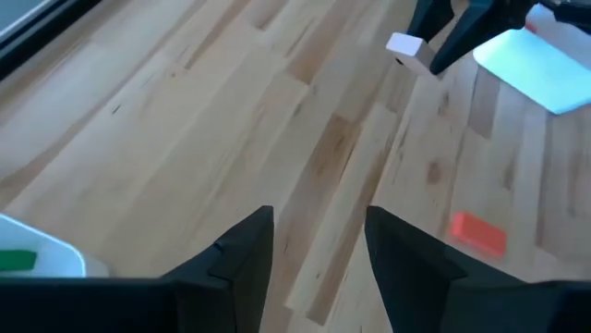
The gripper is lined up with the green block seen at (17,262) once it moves 24.0 cm to the left and 10.0 cm down.
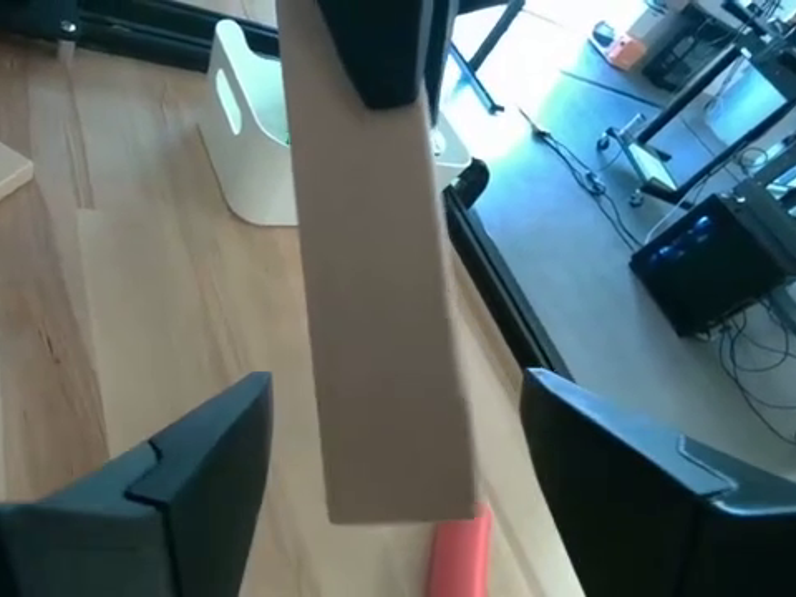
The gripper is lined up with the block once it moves 0.6 cm to the left and 2.1 cm up.
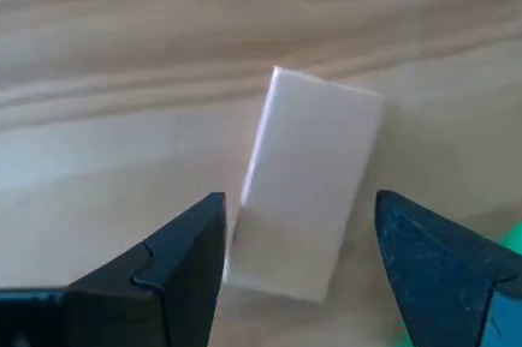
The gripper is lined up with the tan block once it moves 0.1 cm to the left and 0.6 cm up.
